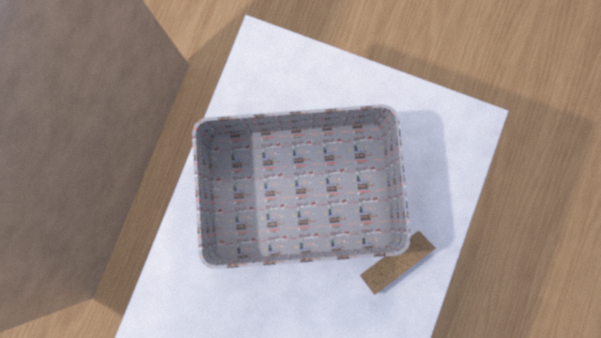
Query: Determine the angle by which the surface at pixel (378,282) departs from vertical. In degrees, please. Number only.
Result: 50
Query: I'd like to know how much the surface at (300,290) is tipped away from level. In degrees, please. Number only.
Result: 0
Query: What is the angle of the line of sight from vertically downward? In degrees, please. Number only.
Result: 6
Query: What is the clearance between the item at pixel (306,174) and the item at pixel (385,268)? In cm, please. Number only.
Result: 0.9
